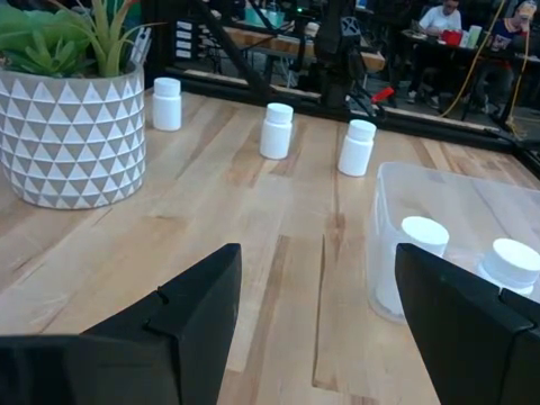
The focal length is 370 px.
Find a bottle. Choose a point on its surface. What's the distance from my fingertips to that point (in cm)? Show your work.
Where the fingertips would meet: pixel (328, 262), depth ≈ 10.9 cm
Bottle: pixel (168, 100), depth ≈ 52.9 cm
Ahead = object depth - fingertip depth = 52.9 - 10.9 = 42.0 cm
Right of the fingertips ≈ -19.2 cm
Down from the fingertips ≈ -16.3 cm
Straight-line distance = √(ahead² + right² + down²) = √(42.0² + (-19.2)² + (-16.3)²) = 49.0 cm
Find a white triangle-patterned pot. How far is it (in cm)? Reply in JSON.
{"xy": [68, 122], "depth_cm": 30.3}
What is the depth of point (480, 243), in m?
0.408
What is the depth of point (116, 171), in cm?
35.2
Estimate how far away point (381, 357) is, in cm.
26.0
